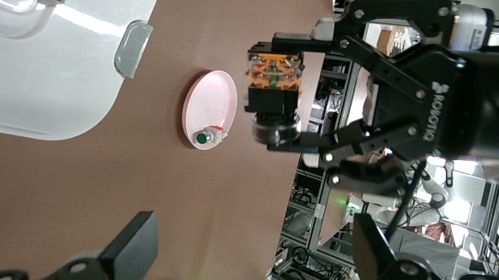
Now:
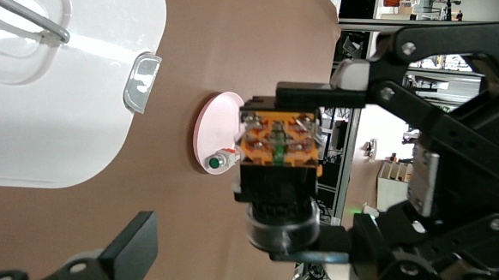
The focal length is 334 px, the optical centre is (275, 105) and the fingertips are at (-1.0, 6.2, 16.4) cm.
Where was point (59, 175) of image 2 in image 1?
[49, 127]
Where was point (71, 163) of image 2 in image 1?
[62, 118]
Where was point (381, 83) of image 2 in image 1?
[341, 36]
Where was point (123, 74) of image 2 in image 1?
[115, 38]
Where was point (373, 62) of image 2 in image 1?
[336, 22]
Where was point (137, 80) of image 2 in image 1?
[128, 46]
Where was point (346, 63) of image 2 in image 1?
[320, 22]
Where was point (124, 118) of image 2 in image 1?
[114, 81]
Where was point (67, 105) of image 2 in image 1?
[60, 63]
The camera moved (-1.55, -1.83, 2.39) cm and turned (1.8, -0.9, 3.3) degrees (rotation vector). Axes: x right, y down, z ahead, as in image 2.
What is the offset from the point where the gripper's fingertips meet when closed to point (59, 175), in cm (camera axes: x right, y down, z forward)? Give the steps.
In image 1: (49, 127)
Lens distortion: small
With the camera's turn undone = (49, 127) rotated by (-1.8, 0.9, -3.3) degrees = (58, 150)
Shift in y = 150 - 175 = -25 px
Pixels from centre = 150 - 105 = 45 px
Depth = (focal length * move down - pixels from centre * move ahead) / shift = (334 * (-1.83) - 45 * 2.39) / (-25) = (-611.22 - 107.55) / (-25) = -718.77 / (-25) = 28.8 cm
Right of the camera ≈ -18.9 cm
Down from the camera ≈ 6.1 cm
From the fingertips = (right, down, depth) - fingertips = (-18.9, 6.1, 28.8) - (-1.0, 6.2, 16.4) = (-17.9, -0.1, 12.4) cm
Between the fingers? no
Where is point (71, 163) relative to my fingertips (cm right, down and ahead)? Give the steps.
In image 1: (62, 118)
Lens distortion: small
With the camera's turn undone = (62, 118) rotated by (-1.8, 0.9, -3.3) degrees = (70, 140)
Shift in y = 140 - 163 = -23 px
Pixels from centre = 140 - 105 = 35 px
Depth = (focal length * move down - pixels from centre * move ahead) / shift = (334 * (-1.83) - 35 * 2.39) / (-23) = (-611.22 - 83.65) / (-23) = -694.87 / (-23) = 30.2 cm
Right of the camera ≈ -18.7 cm
Down from the camera ≈ 5.4 cm
From the fingertips = (right, down, depth) - fingertips = (-18.7, 5.4, 30.2) - (-1.0, 6.2, 16.4) = (-17.7, -0.8, 13.8) cm
Between the fingers? no
